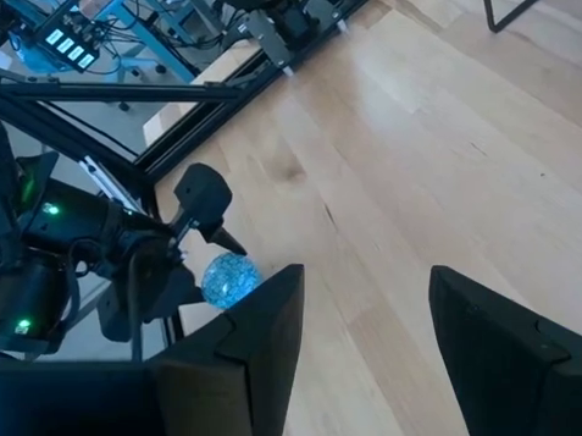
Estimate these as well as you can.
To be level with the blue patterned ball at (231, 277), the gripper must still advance 26 centimetres.
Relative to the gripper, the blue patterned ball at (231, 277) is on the left.
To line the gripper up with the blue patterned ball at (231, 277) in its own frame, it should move 11 centimetres to the left and 14 centimetres down.
